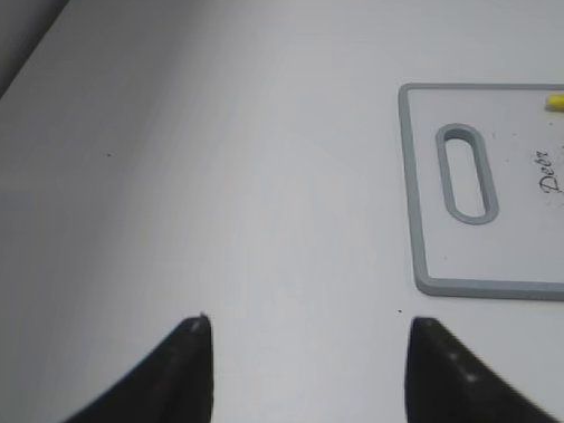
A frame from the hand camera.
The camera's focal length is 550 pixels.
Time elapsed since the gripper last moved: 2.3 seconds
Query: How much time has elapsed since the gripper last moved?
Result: The elapsed time since the gripper last moved is 2.3 seconds.
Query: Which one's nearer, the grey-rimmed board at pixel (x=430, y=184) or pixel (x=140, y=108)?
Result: the grey-rimmed board at pixel (x=430, y=184)
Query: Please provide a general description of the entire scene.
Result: The photo looks onto a plain, pale surface with two dark, blurred gripper fingers at the bottom edge. On the right, a light board with a grey border and a grey-rimmed elongated slot is partly in view. A small part of a yellow object appears at the right edge of the photo.
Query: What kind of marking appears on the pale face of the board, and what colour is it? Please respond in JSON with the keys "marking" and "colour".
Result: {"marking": "lettering", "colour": "black"}
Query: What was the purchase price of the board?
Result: The photo cannot show its price.
